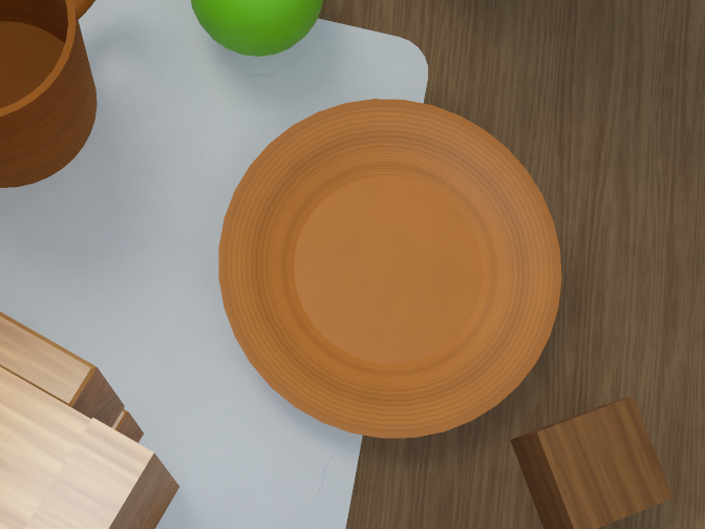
I want to know how far the plate located at x=389, y=268 is from the camera.

0.550 m

I want to know how far the cube located at x=592, y=467 is from the camera.

0.499 m

I want to know how far the point at x=487, y=154 is from the camera.

0.557 m

